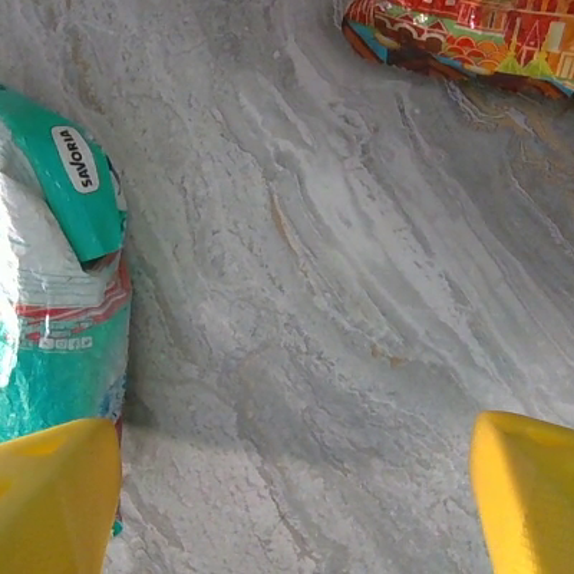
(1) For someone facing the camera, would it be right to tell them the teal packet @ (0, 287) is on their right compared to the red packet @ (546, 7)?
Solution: Yes.
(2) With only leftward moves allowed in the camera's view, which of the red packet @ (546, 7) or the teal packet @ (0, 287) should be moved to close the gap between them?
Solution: The red packet.
